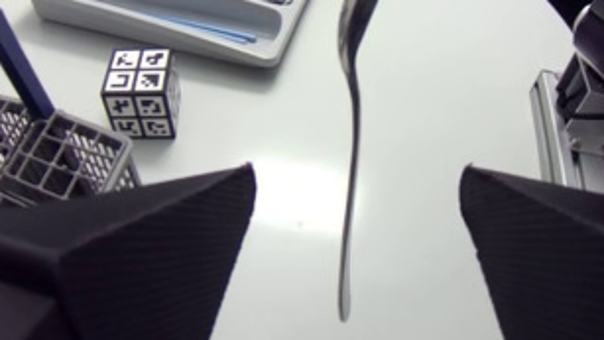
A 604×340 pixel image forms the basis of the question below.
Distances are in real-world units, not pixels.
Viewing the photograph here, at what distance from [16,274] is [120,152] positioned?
0.213 meters

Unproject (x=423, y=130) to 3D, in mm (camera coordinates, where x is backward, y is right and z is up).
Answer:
(-429, 120, 37)

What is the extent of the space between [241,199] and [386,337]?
0.251 m

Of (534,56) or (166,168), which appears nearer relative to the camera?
(166,168)

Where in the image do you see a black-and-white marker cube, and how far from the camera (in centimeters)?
(144, 87), 35.9 centimeters

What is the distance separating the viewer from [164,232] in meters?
0.071

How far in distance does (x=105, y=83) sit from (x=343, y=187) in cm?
22.6

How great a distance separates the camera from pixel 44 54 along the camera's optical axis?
457mm

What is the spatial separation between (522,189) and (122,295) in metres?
0.068

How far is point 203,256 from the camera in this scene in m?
0.086

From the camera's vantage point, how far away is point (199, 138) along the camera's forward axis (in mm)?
408

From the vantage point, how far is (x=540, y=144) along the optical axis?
41.9 cm

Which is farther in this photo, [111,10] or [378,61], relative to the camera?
[378,61]

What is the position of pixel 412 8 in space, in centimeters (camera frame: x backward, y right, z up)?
(-55.6, 14.7, 21.4)

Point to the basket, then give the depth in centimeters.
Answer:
(4, 166), 23.1 centimeters

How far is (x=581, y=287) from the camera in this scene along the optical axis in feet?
0.175

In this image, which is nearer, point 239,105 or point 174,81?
point 174,81

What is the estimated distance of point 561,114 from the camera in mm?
398

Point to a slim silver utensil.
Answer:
(355,140)

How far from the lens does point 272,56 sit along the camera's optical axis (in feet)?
1.412
